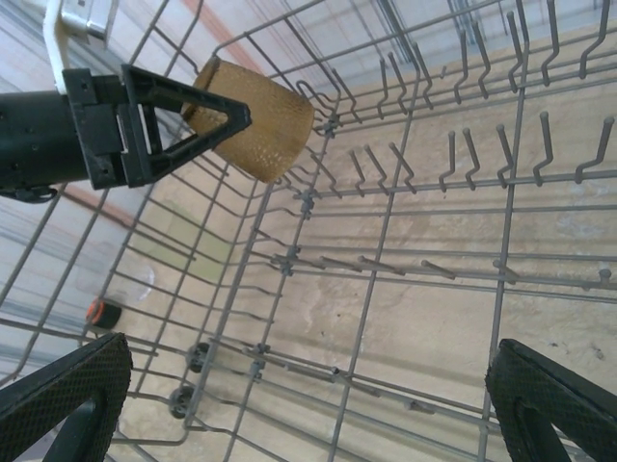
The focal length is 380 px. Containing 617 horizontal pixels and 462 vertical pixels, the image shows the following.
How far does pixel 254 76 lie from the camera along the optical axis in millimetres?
265

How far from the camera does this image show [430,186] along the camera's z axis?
0.376m

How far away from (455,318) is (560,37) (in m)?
0.318

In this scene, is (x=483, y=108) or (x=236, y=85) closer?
(x=236, y=85)

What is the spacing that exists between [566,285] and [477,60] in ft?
0.993

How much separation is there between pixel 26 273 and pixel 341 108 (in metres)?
0.620

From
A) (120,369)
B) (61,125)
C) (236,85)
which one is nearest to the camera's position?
(120,369)

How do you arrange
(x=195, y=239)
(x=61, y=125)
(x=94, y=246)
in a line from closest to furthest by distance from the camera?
1. (x=61, y=125)
2. (x=195, y=239)
3. (x=94, y=246)

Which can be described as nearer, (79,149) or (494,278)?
(79,149)

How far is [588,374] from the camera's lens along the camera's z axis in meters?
0.259

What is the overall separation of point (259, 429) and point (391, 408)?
5.79 inches

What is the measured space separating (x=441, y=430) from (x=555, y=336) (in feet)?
0.368

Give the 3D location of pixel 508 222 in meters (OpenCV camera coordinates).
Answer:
(0.163, -0.005, 0.305)

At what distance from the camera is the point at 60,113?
220mm

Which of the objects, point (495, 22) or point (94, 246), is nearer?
point (495, 22)

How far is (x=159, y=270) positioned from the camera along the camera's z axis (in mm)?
643

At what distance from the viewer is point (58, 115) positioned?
0.219 meters

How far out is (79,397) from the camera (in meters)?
0.075

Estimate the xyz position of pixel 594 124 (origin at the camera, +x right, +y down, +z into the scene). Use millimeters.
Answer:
(255, -92, 333)

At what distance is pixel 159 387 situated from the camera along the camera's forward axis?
50.6cm

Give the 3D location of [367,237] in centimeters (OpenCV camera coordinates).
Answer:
(6.8, 1.0, 42.2)

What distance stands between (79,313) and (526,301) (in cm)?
76.4

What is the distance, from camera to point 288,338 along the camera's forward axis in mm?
420
